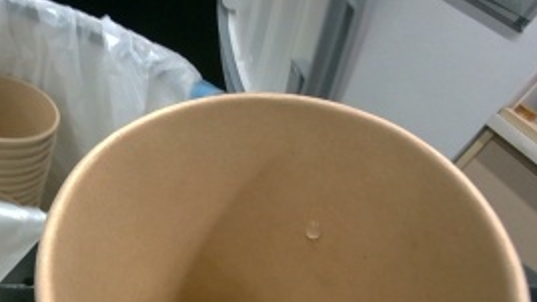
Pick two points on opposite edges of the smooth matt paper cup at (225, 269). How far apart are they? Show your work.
True size ≈ 7.6 cm
Edge pixels: (37, 269), (519, 269)
Apparent size = 519 - 37 = 482 px
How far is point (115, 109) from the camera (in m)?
0.29
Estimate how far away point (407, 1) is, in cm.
140.2
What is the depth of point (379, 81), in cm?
150.8
